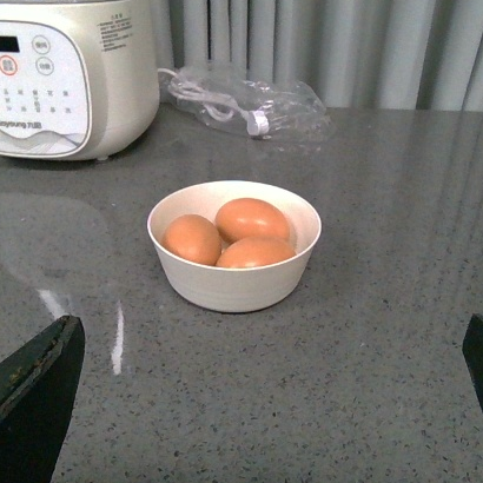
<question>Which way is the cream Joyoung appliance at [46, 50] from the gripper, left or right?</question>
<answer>Left, no doubt.</answer>
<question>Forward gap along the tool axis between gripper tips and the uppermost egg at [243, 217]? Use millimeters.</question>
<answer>228 millimeters in the pointing direction.</answer>
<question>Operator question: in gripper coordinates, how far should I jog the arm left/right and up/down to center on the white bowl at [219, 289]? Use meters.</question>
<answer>To center the white bowl at [219, 289] on the tool axis, the gripper moves 0.013 meters to the left and 0.112 meters down.</answer>
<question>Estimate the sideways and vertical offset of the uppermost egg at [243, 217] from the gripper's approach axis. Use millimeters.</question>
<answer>Shift 3 millimeters to the right and 101 millimeters down.</answer>
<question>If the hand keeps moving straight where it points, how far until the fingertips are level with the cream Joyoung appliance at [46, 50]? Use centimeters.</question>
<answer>Close to 37.7 centimeters.</answer>
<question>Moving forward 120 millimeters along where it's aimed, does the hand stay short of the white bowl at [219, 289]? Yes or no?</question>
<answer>yes</answer>
